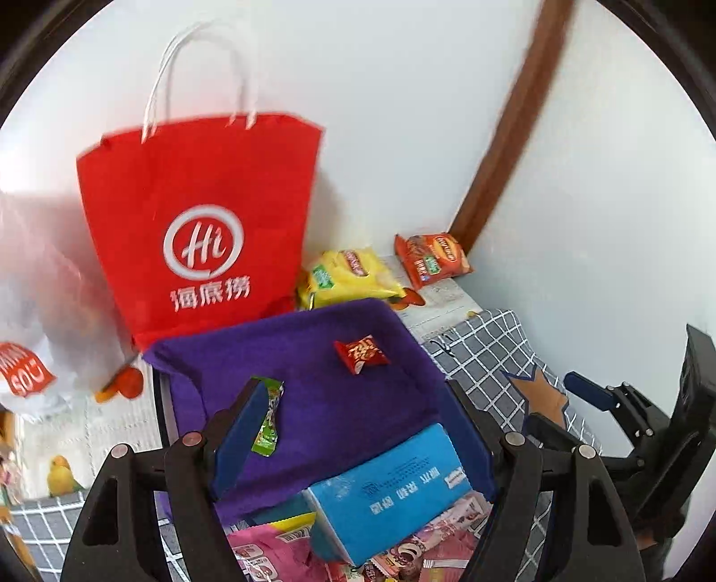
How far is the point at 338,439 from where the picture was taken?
11.29 inches

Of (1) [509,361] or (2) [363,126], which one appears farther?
(1) [509,361]

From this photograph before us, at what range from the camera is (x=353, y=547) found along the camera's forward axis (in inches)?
6.59

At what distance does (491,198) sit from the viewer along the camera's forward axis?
553mm

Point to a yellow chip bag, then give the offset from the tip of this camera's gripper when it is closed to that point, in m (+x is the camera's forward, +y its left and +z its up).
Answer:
(349,277), offset (0.307, 0.005, 0.088)

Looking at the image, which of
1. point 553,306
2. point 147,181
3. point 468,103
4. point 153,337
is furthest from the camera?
point 553,306

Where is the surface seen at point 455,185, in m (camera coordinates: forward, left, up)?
(0.539, -0.229, 0.280)

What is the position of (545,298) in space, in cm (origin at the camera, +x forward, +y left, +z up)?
(51.3, -43.8, 2.8)

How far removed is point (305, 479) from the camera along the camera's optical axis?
0.742 feet

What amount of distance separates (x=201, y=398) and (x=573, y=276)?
68.9cm

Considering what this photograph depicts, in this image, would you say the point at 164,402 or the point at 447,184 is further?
the point at 447,184

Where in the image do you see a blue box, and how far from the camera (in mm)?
[389, 492], 207 mm

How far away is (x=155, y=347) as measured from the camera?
264mm

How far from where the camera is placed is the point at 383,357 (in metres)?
0.372

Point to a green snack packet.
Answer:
[268,416]

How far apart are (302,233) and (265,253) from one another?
4.6 cm

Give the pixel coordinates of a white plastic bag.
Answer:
(31, 313)

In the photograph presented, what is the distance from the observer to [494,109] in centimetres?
40.6

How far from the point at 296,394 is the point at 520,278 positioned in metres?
0.552

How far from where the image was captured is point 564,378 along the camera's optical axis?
0.191 metres

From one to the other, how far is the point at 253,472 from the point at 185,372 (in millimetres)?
143

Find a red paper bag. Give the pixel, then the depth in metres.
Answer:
(201, 228), 0.227 metres

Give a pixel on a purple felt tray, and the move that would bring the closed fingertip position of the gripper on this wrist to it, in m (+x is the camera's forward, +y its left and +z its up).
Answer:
(313,358), offset (0.229, 0.052, -0.028)
